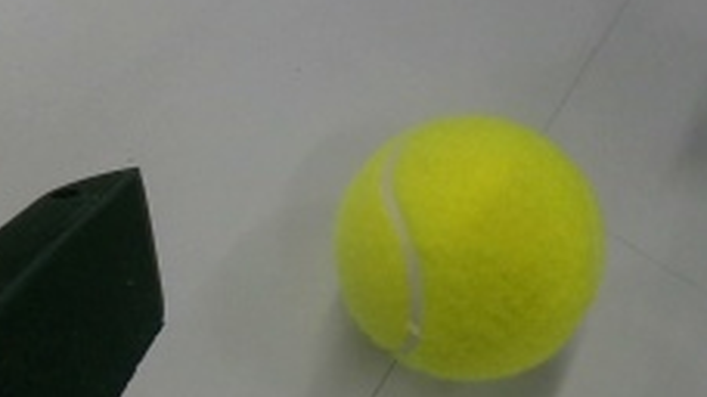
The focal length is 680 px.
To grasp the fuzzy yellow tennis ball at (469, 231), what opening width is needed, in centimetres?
about 6.2 cm

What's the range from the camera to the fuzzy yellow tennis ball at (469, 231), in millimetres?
about 140 mm

